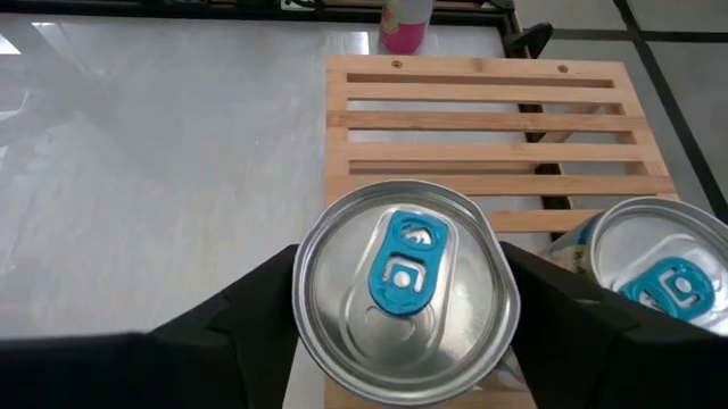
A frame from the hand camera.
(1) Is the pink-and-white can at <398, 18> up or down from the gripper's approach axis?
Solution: up
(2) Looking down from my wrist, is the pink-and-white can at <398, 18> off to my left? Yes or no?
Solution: no
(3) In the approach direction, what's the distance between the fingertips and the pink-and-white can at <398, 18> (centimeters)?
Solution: ~42.8 centimeters
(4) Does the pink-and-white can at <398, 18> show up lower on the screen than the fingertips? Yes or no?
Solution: no
